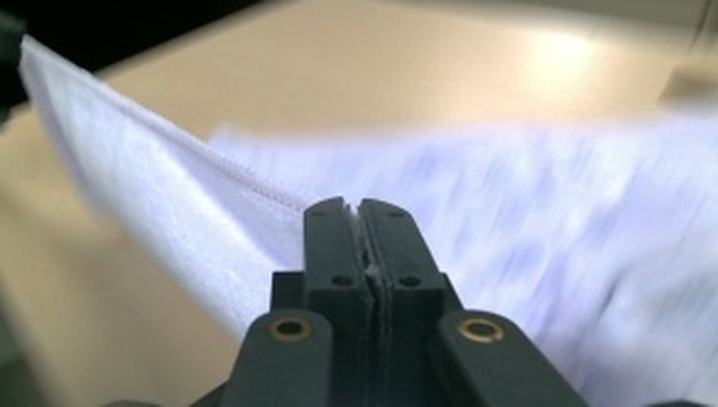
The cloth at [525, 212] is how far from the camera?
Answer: The camera sees the cloth at [525, 212] at a depth of 36.9 cm.
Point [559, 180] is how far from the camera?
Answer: The camera sees point [559, 180] at a depth of 39.4 cm.
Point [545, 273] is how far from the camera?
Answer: The camera sees point [545, 273] at a depth of 31.9 cm.
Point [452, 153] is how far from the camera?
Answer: The camera sees point [452, 153] at a depth of 43.4 cm.
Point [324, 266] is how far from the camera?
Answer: The camera sees point [324, 266] at a depth of 8.4 cm.
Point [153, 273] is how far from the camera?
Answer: The camera sees point [153, 273] at a depth of 37.8 cm.
